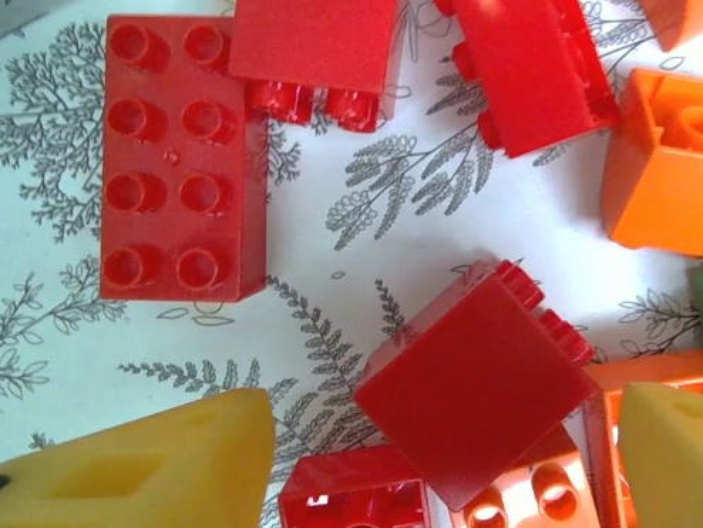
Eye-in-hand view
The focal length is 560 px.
<question>How long do you think the long red brick @ (175,157) is?</question>
<answer>6.3cm</answer>
<question>How far does the long red brick @ (175,157) sit from the tilted red brick @ (474,380)?</question>
<answer>7.9cm</answer>
<question>From this vantage point, how far off is the tilted red brick @ (474,380)?</question>
<answer>10.8cm</answer>
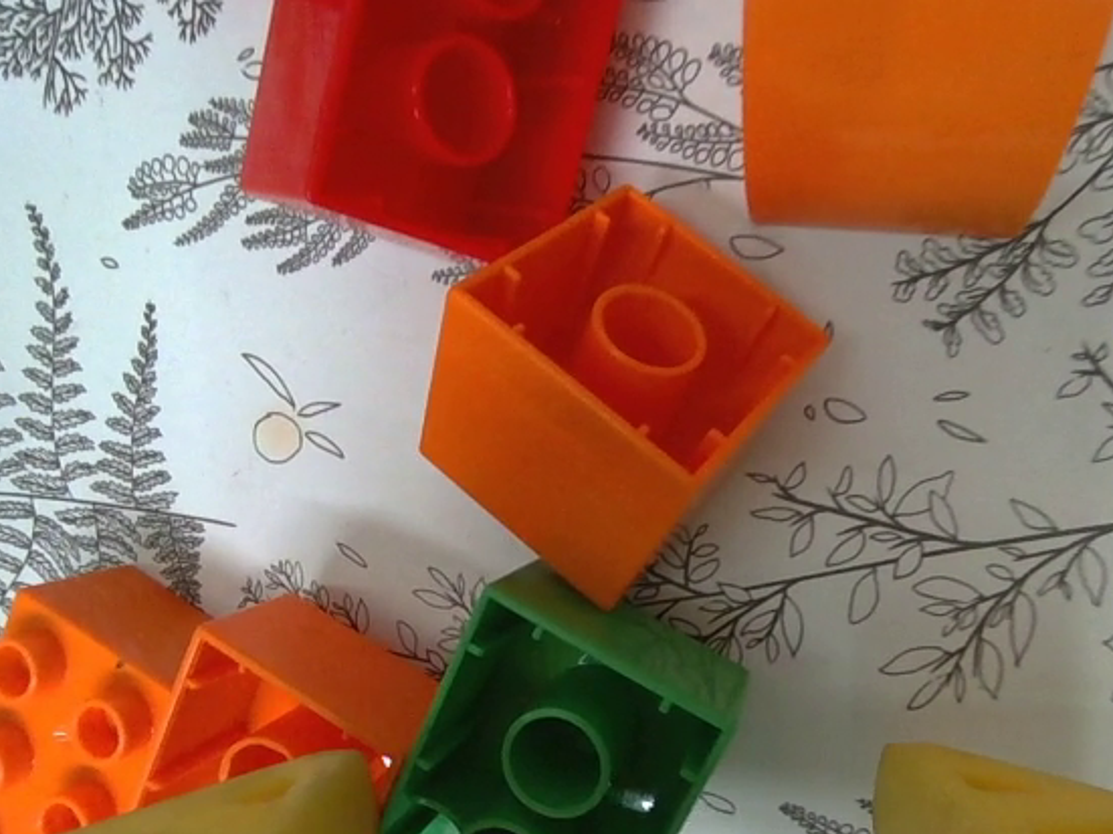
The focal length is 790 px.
<question>How far does the upturned orange brick @ (621,384) sit from the upside-down green brick @ (550,778)?</question>
<answer>4.7cm</answer>
<question>From this vantage point, how far off is the upside-down green brick @ (550,778)?</question>
<answer>9.3cm</answer>
